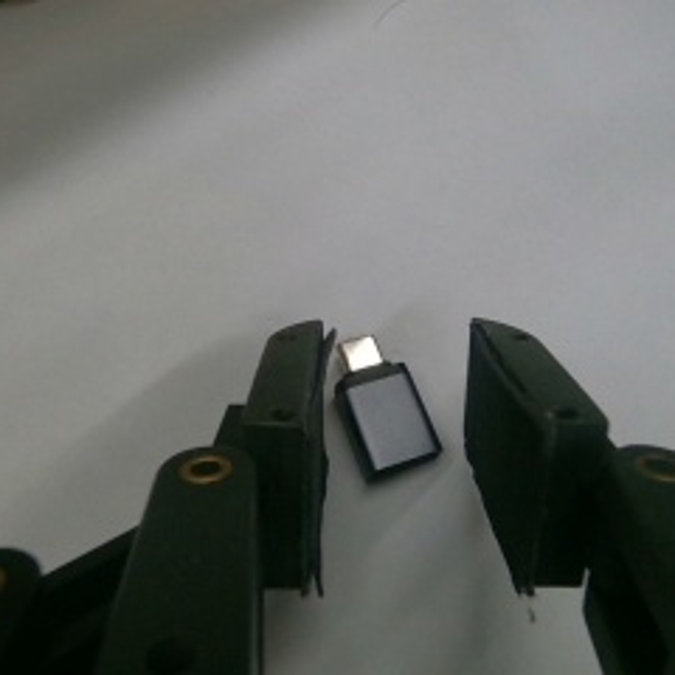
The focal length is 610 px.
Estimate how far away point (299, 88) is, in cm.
15.4
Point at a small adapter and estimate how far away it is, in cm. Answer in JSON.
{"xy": [378, 400], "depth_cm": 11.2}
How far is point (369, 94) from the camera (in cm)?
15.6
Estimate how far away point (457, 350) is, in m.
0.124
